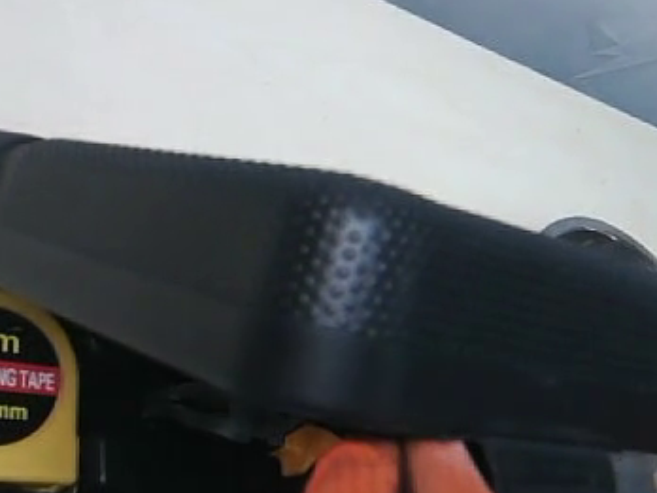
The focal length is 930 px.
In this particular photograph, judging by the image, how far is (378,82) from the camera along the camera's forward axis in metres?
0.524

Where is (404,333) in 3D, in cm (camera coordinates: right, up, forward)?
(0.8, -0.9, 9.6)

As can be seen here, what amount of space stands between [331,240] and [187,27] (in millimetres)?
363

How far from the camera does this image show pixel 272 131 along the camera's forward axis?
448 mm

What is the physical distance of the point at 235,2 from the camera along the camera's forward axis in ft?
1.540

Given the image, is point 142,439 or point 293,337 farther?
point 142,439

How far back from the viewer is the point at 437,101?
55.8cm

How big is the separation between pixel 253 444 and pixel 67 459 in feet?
0.247

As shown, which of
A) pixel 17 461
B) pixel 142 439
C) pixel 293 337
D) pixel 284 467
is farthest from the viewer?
pixel 284 467

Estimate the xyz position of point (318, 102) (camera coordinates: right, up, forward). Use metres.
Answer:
(-0.005, 0.074, 0.480)

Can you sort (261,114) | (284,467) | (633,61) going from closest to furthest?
(284,467), (261,114), (633,61)

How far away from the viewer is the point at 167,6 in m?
0.435

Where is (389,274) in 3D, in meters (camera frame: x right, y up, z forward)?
(0.006, -0.003, 0.096)

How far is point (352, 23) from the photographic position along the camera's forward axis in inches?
20.89

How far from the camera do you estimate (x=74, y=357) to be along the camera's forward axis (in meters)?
0.290

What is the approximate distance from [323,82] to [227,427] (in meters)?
0.227

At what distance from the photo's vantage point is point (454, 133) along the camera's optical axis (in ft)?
1.824

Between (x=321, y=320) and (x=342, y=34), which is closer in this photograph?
(x=321, y=320)

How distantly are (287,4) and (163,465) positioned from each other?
0.927ft

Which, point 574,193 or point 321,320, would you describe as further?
point 574,193

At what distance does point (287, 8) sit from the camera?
0.496m
